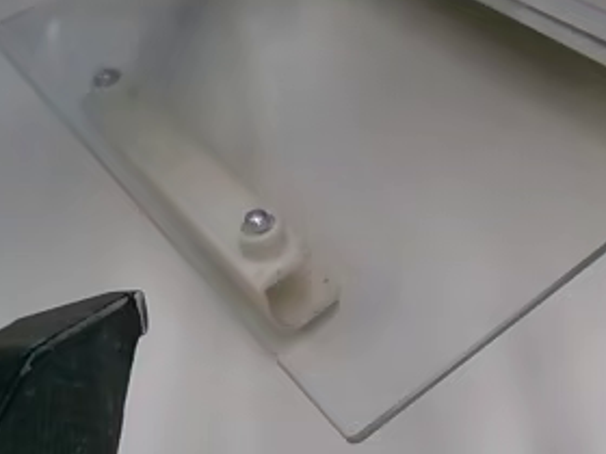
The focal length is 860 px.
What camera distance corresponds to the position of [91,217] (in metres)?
0.31

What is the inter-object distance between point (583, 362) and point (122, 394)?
14.3 centimetres

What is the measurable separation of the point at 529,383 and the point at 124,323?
0.454 feet

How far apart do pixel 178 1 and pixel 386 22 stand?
0.350 feet

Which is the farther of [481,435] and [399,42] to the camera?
[399,42]

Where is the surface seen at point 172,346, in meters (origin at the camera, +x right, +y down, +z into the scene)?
(-0.038, 0.035, 0.256)

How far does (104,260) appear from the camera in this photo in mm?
292

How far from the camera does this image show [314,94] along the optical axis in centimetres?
32.0

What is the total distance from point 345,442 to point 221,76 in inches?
6.95

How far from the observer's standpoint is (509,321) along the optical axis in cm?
22.4

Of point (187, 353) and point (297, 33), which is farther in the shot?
point (297, 33)

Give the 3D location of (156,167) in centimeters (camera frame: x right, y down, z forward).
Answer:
(-4.5, -1.9, 27.7)

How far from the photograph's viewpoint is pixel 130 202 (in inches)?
12.18

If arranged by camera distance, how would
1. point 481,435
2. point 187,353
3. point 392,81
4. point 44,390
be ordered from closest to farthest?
point 44,390 → point 481,435 → point 187,353 → point 392,81

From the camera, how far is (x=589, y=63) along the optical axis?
283 millimetres

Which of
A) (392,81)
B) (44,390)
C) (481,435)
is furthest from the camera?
(392,81)

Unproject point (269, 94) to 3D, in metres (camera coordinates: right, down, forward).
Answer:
(-0.012, -0.050, 0.328)

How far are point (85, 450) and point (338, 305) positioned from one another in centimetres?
16.4

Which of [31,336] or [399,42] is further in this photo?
[399,42]

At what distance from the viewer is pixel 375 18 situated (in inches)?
13.43

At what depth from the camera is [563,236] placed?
0.24m

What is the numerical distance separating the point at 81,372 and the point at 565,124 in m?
0.21

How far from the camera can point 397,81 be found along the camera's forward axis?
1.015ft
